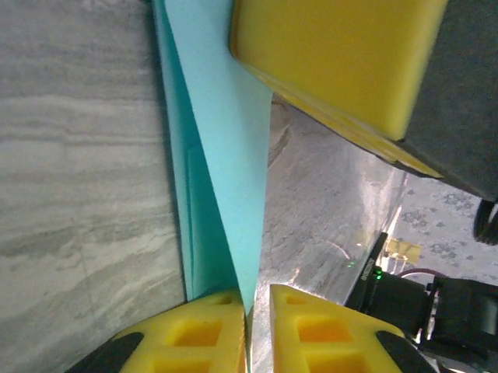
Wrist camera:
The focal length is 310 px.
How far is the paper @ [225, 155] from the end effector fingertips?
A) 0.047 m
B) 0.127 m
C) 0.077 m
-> A
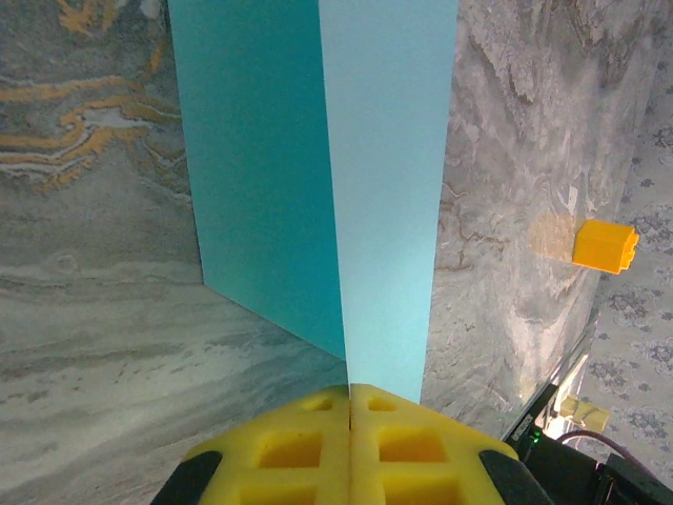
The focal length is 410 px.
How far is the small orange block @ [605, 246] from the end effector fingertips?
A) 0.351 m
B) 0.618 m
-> A
